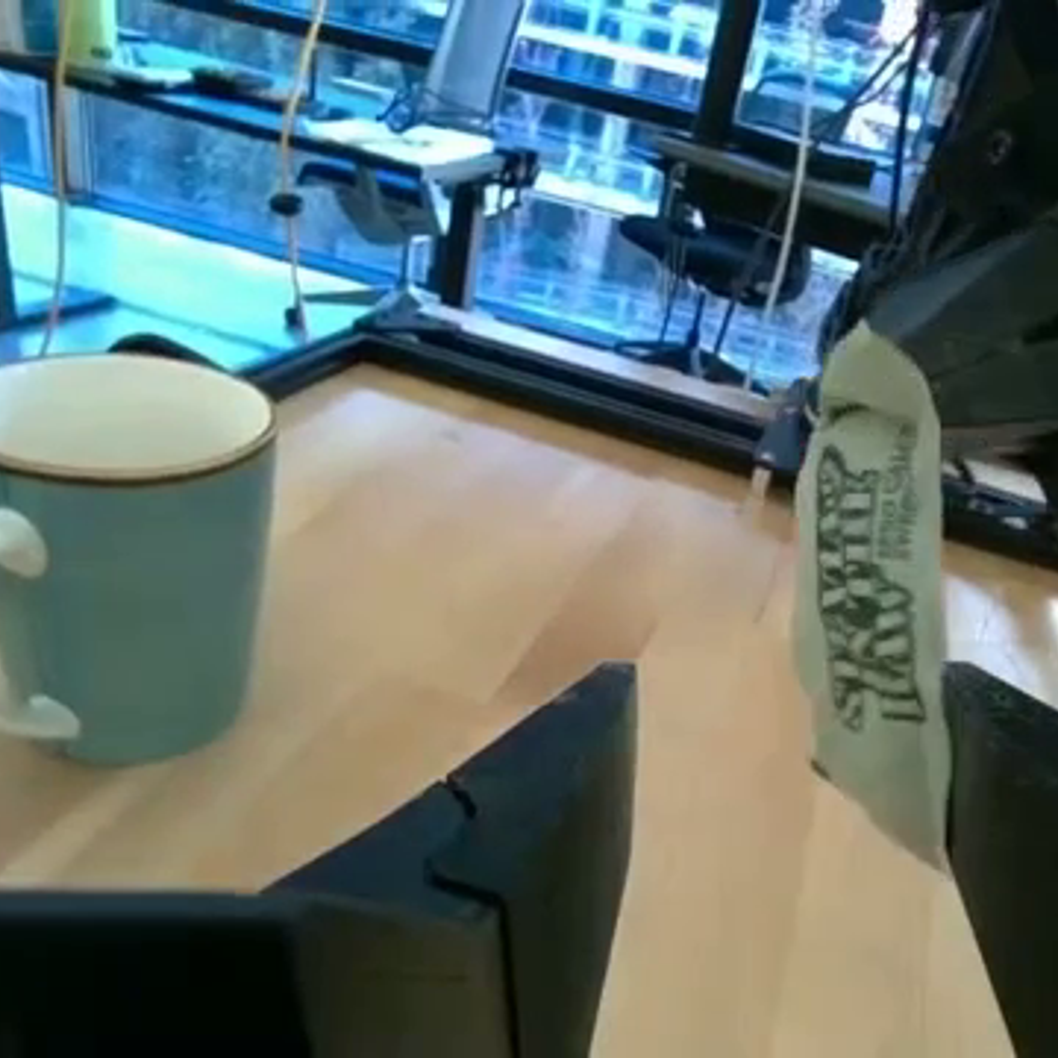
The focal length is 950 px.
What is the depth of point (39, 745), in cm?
32.8
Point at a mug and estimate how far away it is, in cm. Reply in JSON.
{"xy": [116, 559], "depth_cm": 28.4}
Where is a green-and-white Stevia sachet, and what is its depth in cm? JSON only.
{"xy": [874, 574], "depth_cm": 11.1}
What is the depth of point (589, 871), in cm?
8.2
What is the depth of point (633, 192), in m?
3.218
